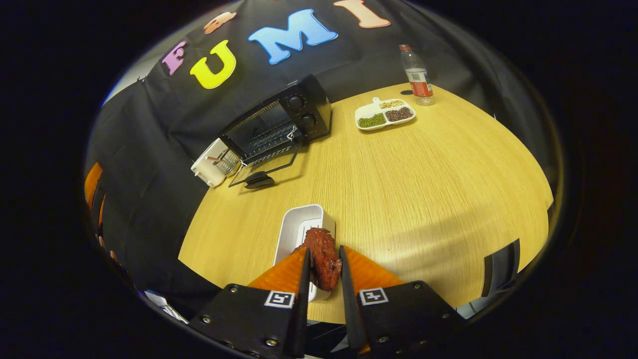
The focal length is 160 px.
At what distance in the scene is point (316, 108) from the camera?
0.350 meters

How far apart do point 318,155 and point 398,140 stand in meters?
0.186

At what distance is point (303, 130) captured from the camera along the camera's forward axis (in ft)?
1.295

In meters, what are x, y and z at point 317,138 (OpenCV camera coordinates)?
(-0.008, -0.140, 0.437)

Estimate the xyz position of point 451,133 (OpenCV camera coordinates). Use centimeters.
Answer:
(25.3, -10.7, 21.8)

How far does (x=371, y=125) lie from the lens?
337 mm

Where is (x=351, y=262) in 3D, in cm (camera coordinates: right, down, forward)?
(2.5, 7.1, 11.1)

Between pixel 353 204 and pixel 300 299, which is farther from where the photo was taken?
pixel 353 204

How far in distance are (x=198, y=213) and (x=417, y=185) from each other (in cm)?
75.7

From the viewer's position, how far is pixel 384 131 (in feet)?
1.048

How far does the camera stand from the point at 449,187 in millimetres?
170

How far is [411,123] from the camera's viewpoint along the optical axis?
0.293 m

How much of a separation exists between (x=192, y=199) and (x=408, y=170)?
1398 mm

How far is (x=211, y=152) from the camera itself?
1.746 ft

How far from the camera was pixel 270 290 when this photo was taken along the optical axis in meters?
0.068

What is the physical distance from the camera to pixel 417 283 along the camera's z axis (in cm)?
6.3

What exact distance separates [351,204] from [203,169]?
59.7 centimetres

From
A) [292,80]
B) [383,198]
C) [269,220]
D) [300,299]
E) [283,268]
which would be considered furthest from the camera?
[292,80]

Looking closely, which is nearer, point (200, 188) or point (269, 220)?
point (269, 220)

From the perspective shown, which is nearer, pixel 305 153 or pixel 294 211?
pixel 294 211

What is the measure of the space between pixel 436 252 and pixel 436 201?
0.248ft

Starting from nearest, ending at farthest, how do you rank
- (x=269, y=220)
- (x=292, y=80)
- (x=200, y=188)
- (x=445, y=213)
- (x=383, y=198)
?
(x=445, y=213) → (x=383, y=198) → (x=269, y=220) → (x=292, y=80) → (x=200, y=188)

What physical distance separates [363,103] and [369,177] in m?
0.373
